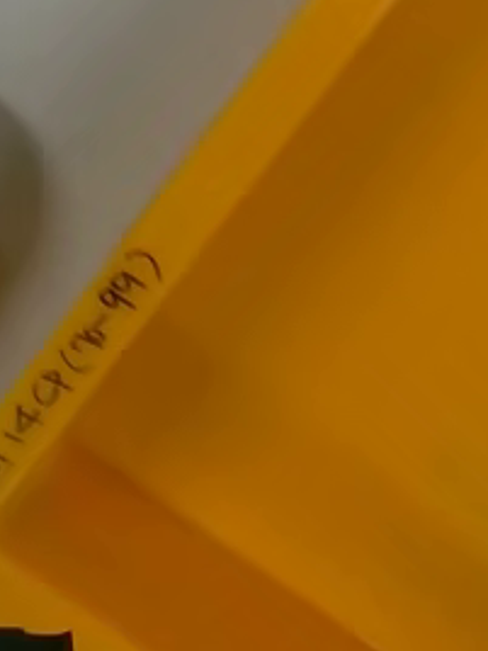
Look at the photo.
What depth would a depth sensor at the camera report for point (358, 312)?
=> 11.9 inches, roughly.
Need depth of point (282, 637) from the camera.
=> Around 12.3 inches.
Please tell me the depth of point (205, 195) as seen from the camera.
=> 8.9 inches or so.
In this picture, how far from the camera is point (481, 64)?
=> Approximately 10.9 inches.
Point (481, 64) is how far from point (173, 450)?
=> Roughly 6.1 inches.
